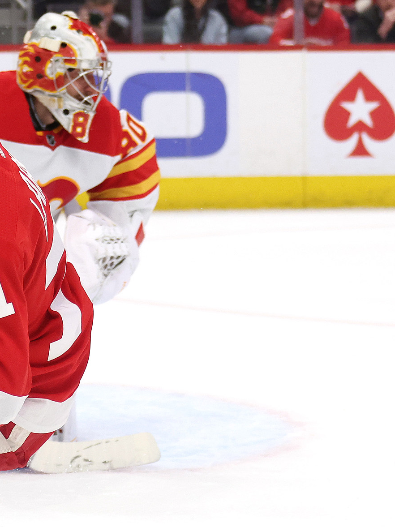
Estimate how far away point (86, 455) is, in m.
6.129
